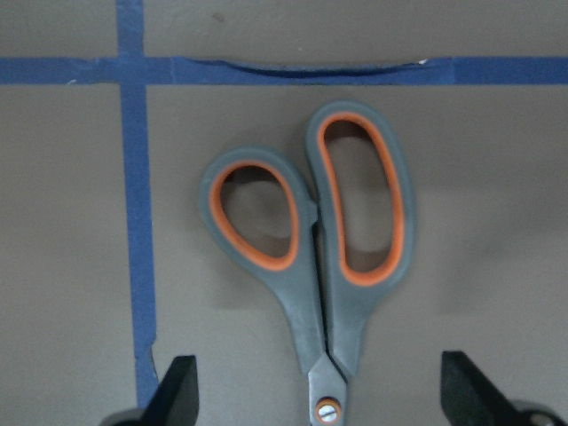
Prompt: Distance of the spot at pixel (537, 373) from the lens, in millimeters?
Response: 168 mm

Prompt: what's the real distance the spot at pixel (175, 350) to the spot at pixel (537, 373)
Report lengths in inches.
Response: 5.9 in

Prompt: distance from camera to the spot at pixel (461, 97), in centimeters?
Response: 15.2 cm

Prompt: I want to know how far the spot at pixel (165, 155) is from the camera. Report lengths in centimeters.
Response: 15.9 cm

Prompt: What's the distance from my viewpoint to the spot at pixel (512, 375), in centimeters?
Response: 16.9 cm

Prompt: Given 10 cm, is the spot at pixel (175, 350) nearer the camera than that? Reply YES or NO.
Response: NO

